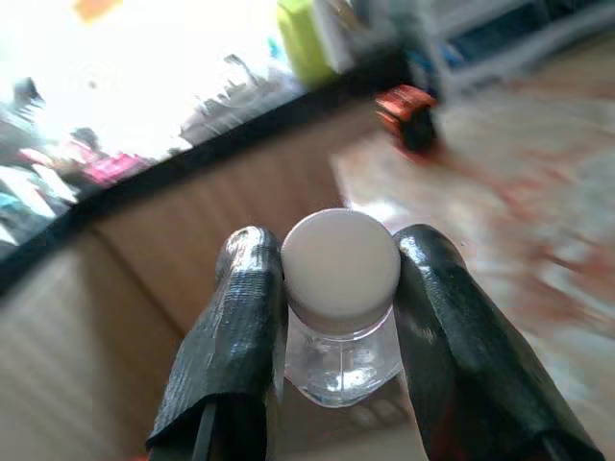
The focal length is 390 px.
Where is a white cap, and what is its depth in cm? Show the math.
Pixel: (340, 254)
Edges: (333, 208), (351, 332)
Size in the image = √((351 − 333)² + (332 − 208)²) = 125 px
Actual size ≈ 3.0 cm
Depth = focal length × actual size / size in the image = 390 × 3.0 / 125 = 9.4 cm
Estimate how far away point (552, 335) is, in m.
0.267
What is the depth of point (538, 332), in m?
0.273
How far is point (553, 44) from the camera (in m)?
0.860
